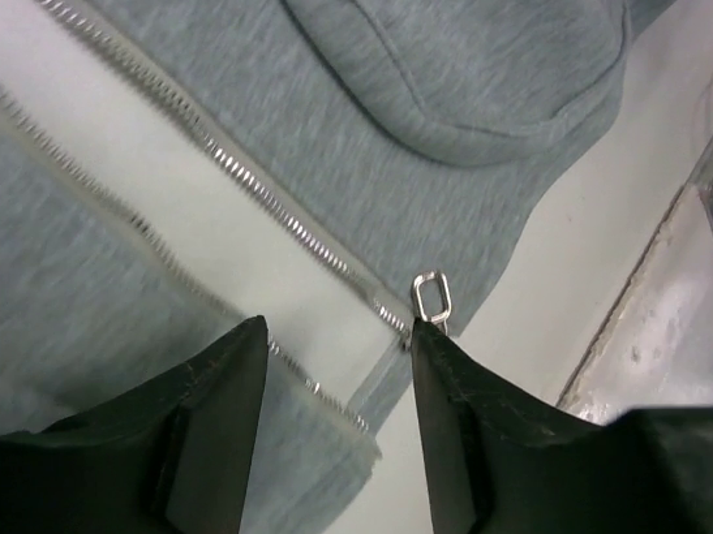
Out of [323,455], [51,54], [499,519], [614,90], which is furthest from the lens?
[614,90]

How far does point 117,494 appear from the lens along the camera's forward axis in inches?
2.34

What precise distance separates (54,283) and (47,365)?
0.080ft

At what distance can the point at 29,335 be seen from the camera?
5.78 inches

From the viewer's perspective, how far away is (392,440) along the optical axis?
0.241 metres

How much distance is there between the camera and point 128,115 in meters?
0.154

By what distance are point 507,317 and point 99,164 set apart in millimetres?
206

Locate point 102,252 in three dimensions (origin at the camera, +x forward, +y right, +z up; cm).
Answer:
(15.6, -7.8, 0.5)

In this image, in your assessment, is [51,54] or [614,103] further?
[614,103]

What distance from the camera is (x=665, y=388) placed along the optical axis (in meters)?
0.384

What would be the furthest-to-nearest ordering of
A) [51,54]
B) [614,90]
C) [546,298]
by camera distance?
[546,298] → [614,90] → [51,54]

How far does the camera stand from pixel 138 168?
0.159m

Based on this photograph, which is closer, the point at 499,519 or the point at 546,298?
the point at 499,519

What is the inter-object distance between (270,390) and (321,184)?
0.080m

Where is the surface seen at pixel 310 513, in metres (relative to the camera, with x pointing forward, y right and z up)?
(0.211, -0.019, -0.103)

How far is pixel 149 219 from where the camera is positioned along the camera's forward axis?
16.3 cm

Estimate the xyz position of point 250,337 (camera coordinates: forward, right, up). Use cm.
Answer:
(13.0, -2.7, -1.8)

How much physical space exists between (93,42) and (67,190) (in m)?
0.043

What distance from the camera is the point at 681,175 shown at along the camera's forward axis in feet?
1.163

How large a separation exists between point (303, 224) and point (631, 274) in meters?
0.253

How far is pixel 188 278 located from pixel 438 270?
112mm

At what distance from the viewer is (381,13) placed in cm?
18.5

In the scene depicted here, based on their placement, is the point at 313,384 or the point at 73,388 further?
the point at 313,384
